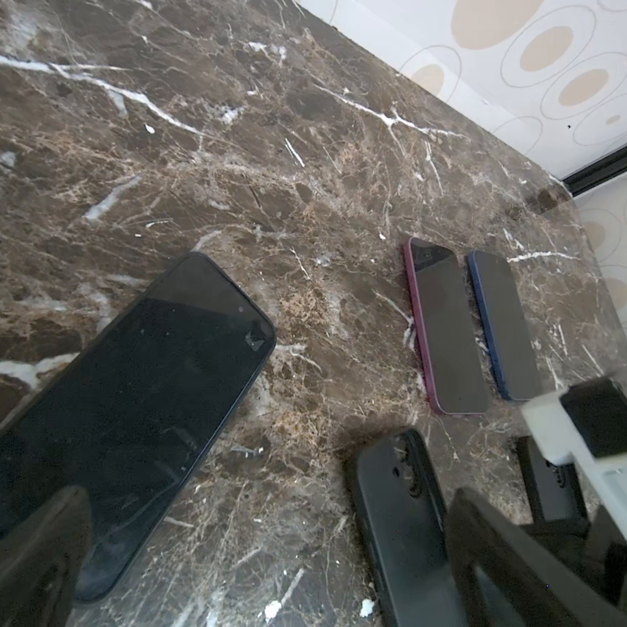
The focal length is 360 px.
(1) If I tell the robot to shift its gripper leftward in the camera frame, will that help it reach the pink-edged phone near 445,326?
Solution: no
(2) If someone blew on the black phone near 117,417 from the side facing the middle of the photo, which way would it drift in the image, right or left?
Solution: left
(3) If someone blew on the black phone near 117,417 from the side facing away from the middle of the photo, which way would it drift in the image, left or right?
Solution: right
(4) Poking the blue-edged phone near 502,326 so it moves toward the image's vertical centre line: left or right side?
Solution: right
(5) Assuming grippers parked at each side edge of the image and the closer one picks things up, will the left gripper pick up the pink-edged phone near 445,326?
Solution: no
